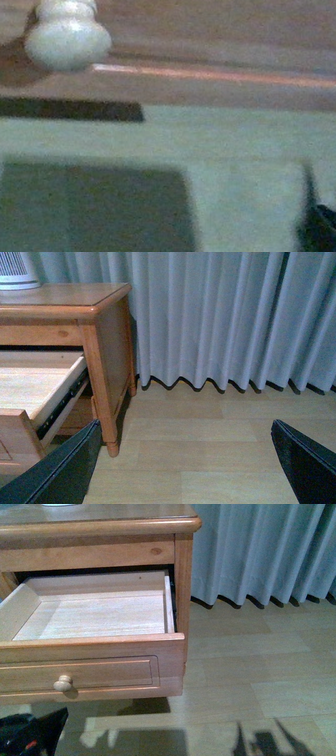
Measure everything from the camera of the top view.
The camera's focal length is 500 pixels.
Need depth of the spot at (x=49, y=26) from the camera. 0.126 metres
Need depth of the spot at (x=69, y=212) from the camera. 0.451 metres
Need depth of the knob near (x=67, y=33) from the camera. 0.126 metres
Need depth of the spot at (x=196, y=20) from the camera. 0.158 metres
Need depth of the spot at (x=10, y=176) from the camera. 0.441 metres
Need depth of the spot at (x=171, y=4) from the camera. 0.147 metres
